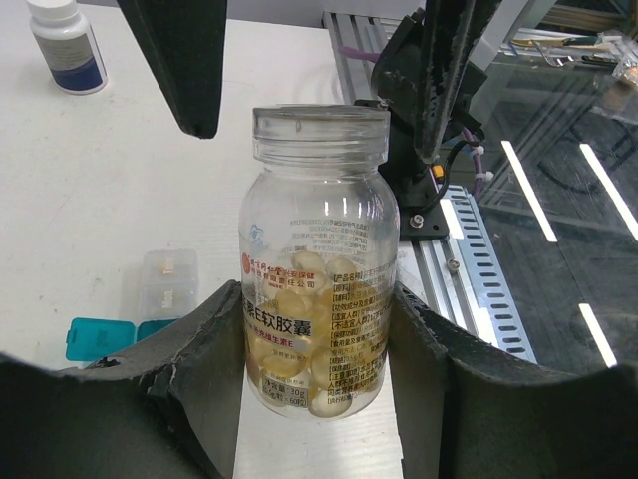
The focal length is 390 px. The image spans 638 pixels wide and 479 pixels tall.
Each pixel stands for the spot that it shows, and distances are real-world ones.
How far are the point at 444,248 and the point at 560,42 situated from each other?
53.0 cm

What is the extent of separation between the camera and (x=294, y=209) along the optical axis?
4.08 inches

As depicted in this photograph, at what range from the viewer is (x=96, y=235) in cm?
32.7

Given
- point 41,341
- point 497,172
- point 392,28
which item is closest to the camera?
point 41,341

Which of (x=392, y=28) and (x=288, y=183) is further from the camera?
(x=392, y=28)

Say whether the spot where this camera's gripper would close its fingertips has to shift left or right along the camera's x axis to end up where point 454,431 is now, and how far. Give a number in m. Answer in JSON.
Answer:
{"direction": "right", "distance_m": 0.025}

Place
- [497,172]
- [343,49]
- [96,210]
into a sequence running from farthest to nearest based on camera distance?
[343,49] → [497,172] → [96,210]

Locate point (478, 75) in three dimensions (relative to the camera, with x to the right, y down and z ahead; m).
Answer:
(0.121, -0.128, 0.296)

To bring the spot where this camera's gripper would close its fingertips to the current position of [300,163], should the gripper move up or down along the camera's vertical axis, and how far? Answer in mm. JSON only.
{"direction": "up", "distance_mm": 39}

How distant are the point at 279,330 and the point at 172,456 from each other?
0.04 meters

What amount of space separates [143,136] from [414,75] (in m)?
0.27

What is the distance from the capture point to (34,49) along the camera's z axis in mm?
436

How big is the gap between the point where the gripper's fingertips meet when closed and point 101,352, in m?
0.18

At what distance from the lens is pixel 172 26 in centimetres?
9.9

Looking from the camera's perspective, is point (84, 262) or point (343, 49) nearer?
point (84, 262)

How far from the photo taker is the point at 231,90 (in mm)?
454

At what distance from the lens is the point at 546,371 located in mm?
69

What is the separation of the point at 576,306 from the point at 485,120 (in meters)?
0.26

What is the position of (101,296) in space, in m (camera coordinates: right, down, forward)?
(-0.169, 0.041, 0.300)

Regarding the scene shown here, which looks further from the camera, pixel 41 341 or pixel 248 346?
pixel 41 341

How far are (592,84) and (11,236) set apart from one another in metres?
0.78

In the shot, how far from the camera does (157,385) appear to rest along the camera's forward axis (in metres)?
0.07

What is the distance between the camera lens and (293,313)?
10.9cm

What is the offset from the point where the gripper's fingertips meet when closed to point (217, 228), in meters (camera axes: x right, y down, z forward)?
(-0.091, -0.032, 0.201)

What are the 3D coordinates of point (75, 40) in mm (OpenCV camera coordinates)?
(-232, -193, 368)

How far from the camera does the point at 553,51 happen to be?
0.64m

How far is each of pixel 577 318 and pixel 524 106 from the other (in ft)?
1.05
